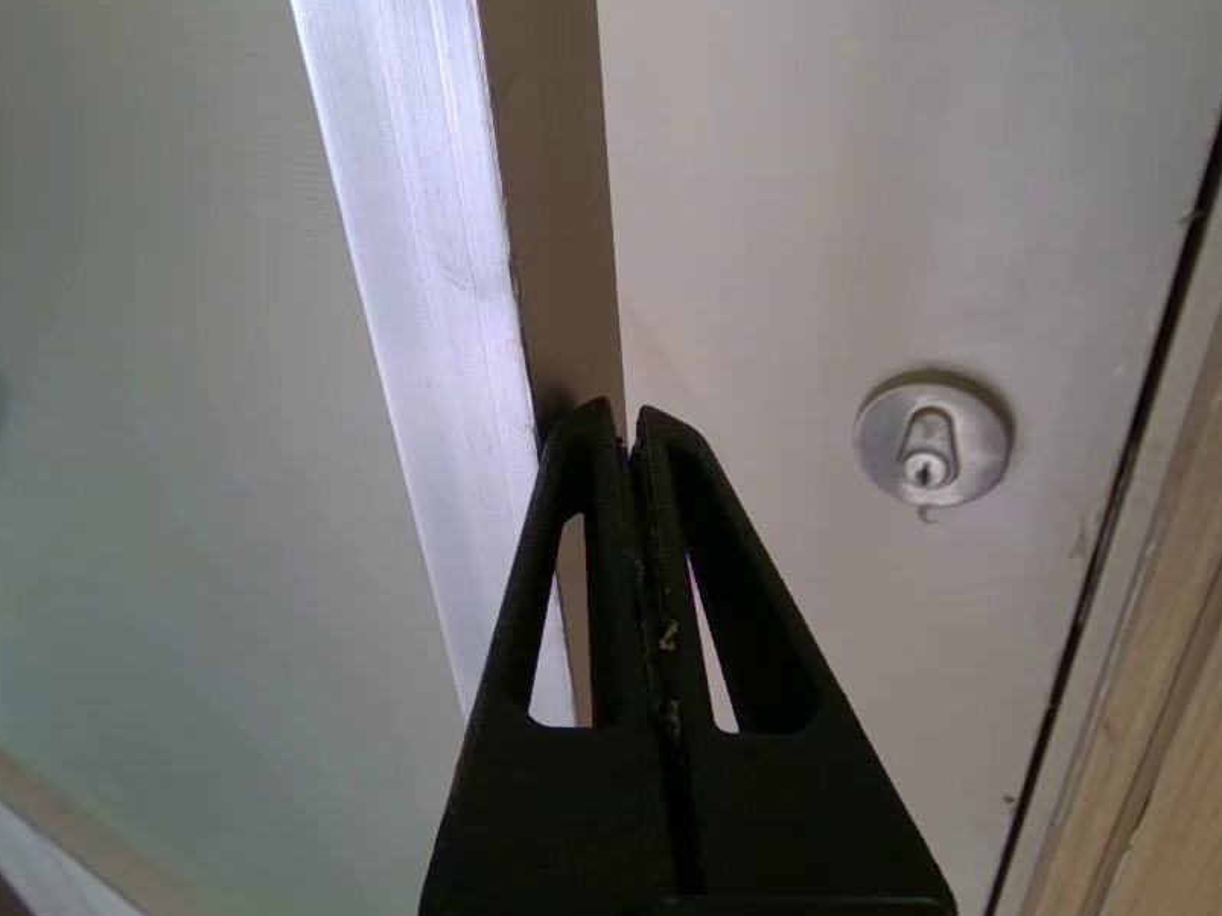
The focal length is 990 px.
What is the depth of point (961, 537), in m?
0.34
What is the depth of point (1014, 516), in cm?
32.6
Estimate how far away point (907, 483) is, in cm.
33.2
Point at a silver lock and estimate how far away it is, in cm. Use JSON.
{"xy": [933, 425], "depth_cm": 31.5}
